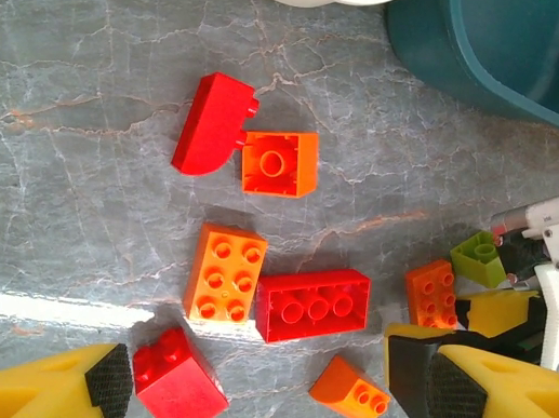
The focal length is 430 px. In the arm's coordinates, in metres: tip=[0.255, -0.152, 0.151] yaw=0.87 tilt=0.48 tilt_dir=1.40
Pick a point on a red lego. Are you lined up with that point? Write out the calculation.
Red lego: pixel (176, 387)
Going straight down, the gripper lands at: (170, 223)
Error right in the picture ≈ -0.008 m
Error up in the picture ≈ -0.075 m
Picture right, in the arm's axes = (cos(yaw), sin(yaw)) = (cos(0.87), sin(0.87)) = (0.645, 0.764)
Picture up, in the arm's axes = (-sin(yaw), cos(yaw)) = (-0.764, 0.645)
Move = error right × picture right + error up × picture up = -0.008 × (0.645, 0.764) + (-0.075) × (-0.764, 0.645) = (0.052, -0.054) m
New position = tip + move = (0.255, -0.152) + (0.052, -0.054) = (0.307, -0.206) m
Length of the move = √(0.052² + (-0.054)²) = 0.075 m
Lined up (within 0.02 m)? 0.075 ≥ 0.02, so no
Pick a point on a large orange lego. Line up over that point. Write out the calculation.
Large orange lego: pixel (229, 255)
Going straight down, the gripper lands at: (170, 223)
Error right in the picture ≈ 0.024 m
Error up in the picture ≈ -0.014 m
Picture right, in the arm's axes = (cos(yaw), sin(yaw)) = (cos(0.87), sin(0.87)) = (0.645, 0.764)
Picture up, in the arm's axes = (-sin(yaw), cos(yaw)) = (-0.764, 0.645)
Move = error right × picture right + error up × picture up = 0.024 × (0.645, 0.764) + (-0.014) × (-0.764, 0.645) = (0.026, 0.009) m
New position = tip + move = (0.255, -0.152) + (0.026, 0.009) = (0.281, -0.143) m
Length of the move = √(0.026² + 0.009²) = 0.028 m
Lined up to begin with (within 0.02 m)? 0.028 ≥ 0.02, so no
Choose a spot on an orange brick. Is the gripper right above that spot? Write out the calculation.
Orange brick: pixel (428, 282)
Going straight down, the gripper lands at: (170, 223)
Error right in the picture ≈ 0.154 m
Error up in the picture ≈ -0.053 m
Picture right, in the arm's axes = (cos(yaw), sin(yaw)) = (cos(0.87), sin(0.87)) = (0.645, 0.764)
Picture up, in the arm's axes = (-sin(yaw), cos(yaw)) = (-0.764, 0.645)
Move = error right × picture right + error up × picture up = 0.154 × (0.645, 0.764) + (-0.053) × (-0.764, 0.645) = (0.140, 0.083) m
New position = tip + move = (0.255, -0.152) + (0.140, 0.083) = (0.395, -0.069) m
Length of the move = √(0.140² + 0.083²) = 0.163 m
Lined up (within 0.02 m)? 0.163 ≥ 0.02, so no
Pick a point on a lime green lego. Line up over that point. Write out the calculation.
Lime green lego: pixel (477, 263)
Going straight down, the gripper lands at: (170, 223)
Error right in the picture ≈ 0.187 m
Error up in the picture ≈ -0.042 m
Picture right, in the arm's axes = (cos(yaw), sin(yaw)) = (cos(0.87), sin(0.87)) = (0.645, 0.764)
Picture up, in the arm's axes = (-sin(yaw), cos(yaw)) = (-0.764, 0.645)
Move = error right × picture right + error up × picture up = 0.187 × (0.645, 0.764) + (-0.042) × (-0.764, 0.645) = (0.153, 0.116) m
New position = tip + move = (0.255, -0.152) + (0.153, 0.116) = (0.408, -0.036) m
Length of the move = √(0.153² + 0.116²) = 0.192 m
Lined up to begin with (within 0.02 m)? 0.192 ≥ 0.02, so no
